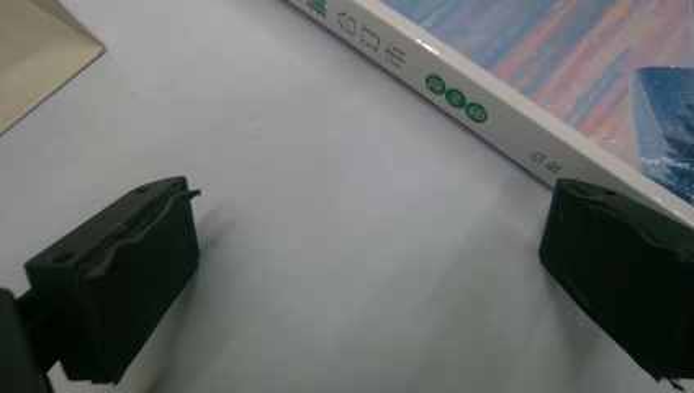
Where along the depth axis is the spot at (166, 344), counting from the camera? 0.087 m
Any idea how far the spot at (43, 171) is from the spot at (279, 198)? 0.071 m
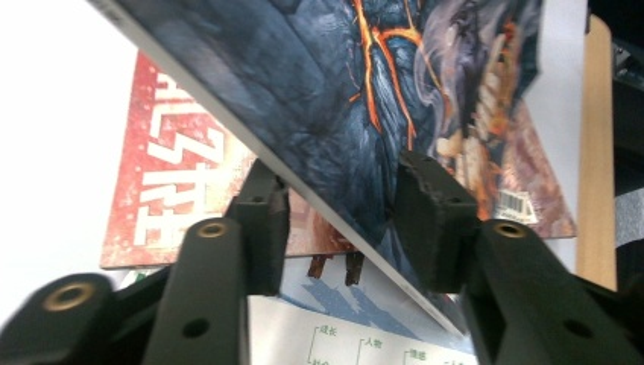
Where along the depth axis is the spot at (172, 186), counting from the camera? 0.171 m
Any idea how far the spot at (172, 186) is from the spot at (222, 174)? 0.026 m
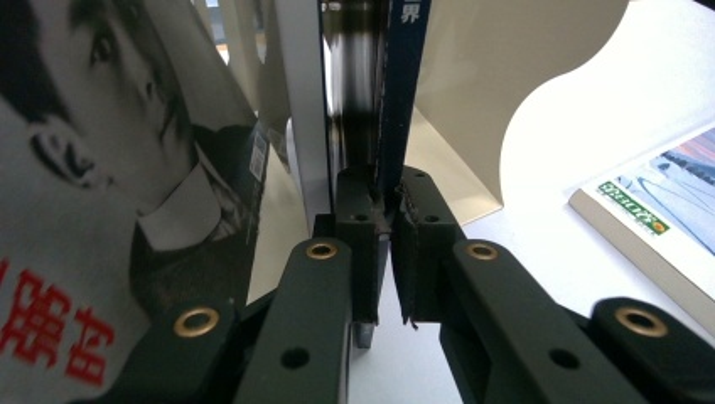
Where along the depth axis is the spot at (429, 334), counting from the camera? 0.207 m
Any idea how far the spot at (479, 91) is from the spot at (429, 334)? 0.162 m
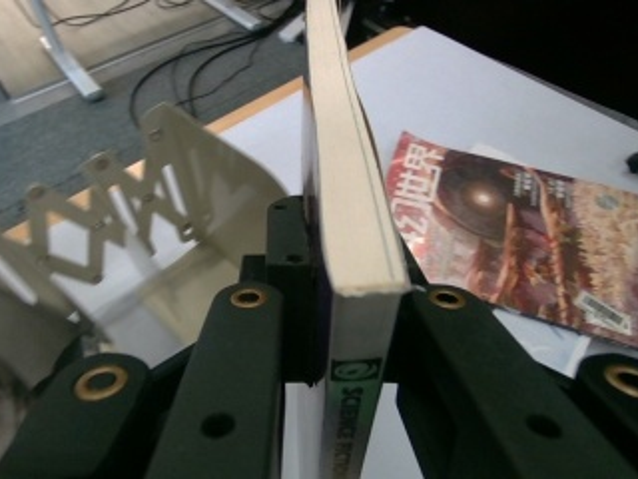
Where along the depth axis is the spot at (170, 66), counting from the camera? 1.751 m
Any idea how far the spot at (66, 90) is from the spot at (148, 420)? 1.921 m
